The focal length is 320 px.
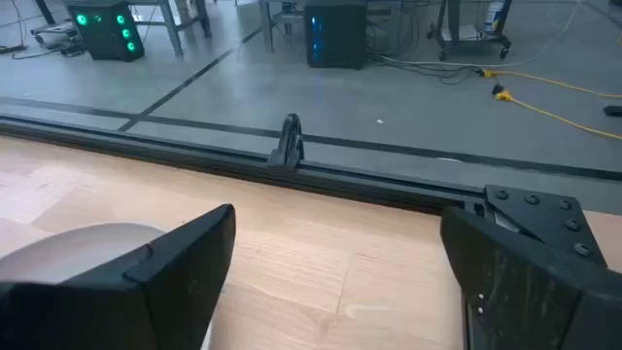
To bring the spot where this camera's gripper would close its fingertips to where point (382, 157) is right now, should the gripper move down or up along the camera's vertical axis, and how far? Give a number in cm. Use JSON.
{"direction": "up", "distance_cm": 10.3}

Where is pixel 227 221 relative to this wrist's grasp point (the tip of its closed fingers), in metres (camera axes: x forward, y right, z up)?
(-0.012, -0.036, 0.004)

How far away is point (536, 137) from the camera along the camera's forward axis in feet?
5.291

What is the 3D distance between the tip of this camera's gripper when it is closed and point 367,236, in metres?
0.137

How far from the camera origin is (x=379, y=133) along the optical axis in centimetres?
173.0

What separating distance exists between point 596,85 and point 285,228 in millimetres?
2634

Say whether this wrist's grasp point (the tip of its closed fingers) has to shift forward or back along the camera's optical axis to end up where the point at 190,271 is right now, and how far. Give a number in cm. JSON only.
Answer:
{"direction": "back", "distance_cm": 3.5}

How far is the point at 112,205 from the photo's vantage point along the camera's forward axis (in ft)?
0.914

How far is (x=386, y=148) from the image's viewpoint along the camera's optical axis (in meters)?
1.622

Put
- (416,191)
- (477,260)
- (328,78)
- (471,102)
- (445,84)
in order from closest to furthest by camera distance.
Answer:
(477,260)
(416,191)
(471,102)
(445,84)
(328,78)

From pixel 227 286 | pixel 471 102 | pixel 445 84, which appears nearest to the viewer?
pixel 227 286

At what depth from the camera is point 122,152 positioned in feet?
1.090

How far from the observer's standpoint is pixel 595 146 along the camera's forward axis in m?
1.528

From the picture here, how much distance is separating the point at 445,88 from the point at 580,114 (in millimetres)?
743

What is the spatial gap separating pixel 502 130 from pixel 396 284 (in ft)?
5.893

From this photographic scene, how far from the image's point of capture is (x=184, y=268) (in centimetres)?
7.2

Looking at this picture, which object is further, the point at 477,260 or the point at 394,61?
the point at 394,61

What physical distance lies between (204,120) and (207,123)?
6.6cm

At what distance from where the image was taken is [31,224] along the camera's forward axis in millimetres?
266

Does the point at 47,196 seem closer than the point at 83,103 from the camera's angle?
Yes

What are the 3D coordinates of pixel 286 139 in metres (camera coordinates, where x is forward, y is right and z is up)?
(0.293, -0.022, 0.033)

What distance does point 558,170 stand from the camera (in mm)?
1409

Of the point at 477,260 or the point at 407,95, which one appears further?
the point at 407,95

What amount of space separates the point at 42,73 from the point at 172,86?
57.71 inches

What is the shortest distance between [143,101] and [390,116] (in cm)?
176.8

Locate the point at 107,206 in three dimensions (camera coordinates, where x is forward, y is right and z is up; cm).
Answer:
(27.8, -18.0, -2.8)

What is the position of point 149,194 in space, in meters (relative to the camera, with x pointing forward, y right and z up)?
(0.286, -0.147, -0.018)
